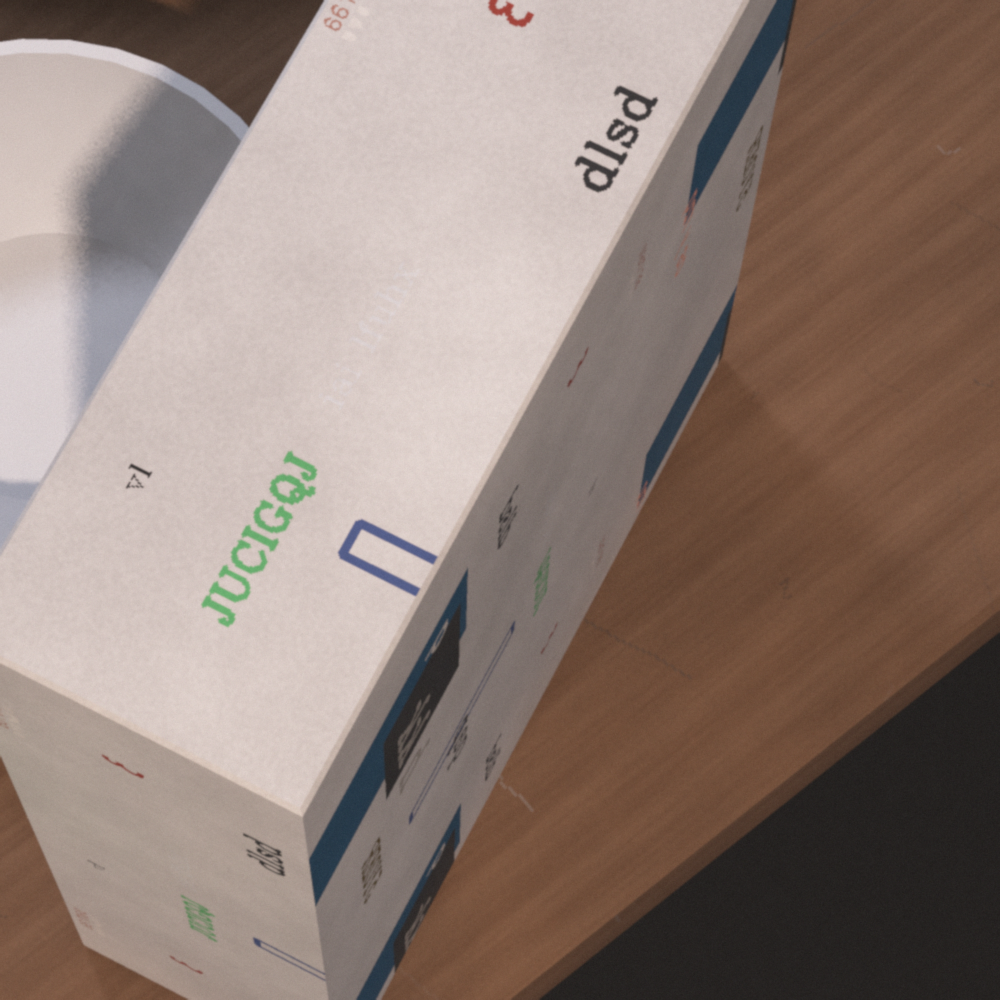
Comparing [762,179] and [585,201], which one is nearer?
[585,201]

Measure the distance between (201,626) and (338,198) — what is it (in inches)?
2.69

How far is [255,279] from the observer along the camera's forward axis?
0.526 m

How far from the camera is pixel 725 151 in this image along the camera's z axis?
599 mm

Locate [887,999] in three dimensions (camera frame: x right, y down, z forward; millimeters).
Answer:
(173, 223, 1610)

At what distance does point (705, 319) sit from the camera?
2.254 ft

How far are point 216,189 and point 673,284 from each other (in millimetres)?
111

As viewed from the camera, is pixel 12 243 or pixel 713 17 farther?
pixel 12 243

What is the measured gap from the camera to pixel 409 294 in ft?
1.725

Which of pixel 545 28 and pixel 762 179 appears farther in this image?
pixel 762 179

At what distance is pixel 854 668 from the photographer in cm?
72.8

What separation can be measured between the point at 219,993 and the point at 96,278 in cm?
15.9

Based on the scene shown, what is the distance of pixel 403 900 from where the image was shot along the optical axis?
2.171ft

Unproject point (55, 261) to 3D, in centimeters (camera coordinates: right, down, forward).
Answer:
(-9.2, -4.9, 74.9)

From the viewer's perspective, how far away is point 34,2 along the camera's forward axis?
77.3 centimetres

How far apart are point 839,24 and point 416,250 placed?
0.269 meters

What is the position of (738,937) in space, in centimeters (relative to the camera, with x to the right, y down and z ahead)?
(10.7, 19.6, 161.8)

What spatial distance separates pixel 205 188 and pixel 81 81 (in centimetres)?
3.3

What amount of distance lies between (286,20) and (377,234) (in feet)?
0.832

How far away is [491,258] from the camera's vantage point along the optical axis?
0.528 meters

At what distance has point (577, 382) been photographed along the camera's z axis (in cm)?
55.9
